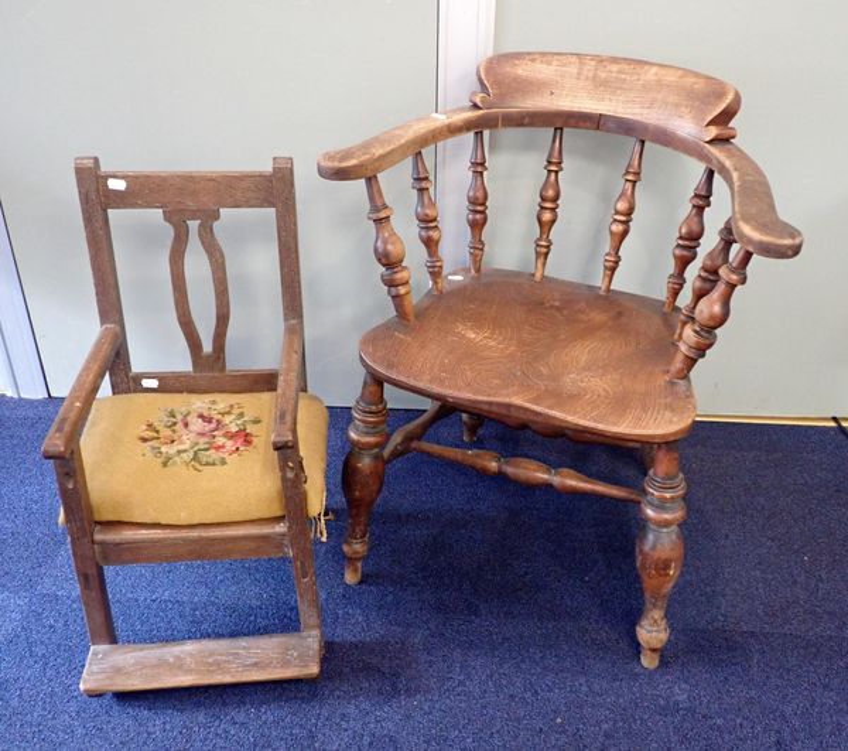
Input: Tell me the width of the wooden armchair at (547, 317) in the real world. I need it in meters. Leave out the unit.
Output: 0.61
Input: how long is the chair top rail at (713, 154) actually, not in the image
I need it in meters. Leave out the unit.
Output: 0.65
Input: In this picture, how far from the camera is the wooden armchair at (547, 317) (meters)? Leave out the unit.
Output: 1.83
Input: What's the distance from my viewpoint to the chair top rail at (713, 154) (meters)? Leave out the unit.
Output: 1.71
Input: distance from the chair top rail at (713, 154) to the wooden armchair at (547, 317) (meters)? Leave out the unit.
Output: 0.33
